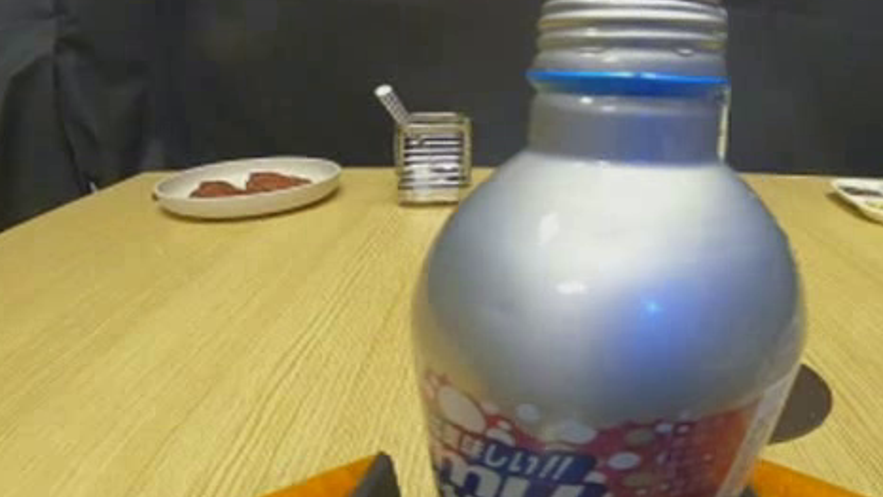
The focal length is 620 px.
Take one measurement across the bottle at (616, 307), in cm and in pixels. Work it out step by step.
True size ~ 6.3 cm
Endpoints: (416, 328), (802, 289)
Size in the image = sqrt((802 - 416)**2 + (328 - 289)**2) = 388 px
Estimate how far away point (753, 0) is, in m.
0.673
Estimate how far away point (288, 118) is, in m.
0.767
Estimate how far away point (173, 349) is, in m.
0.276
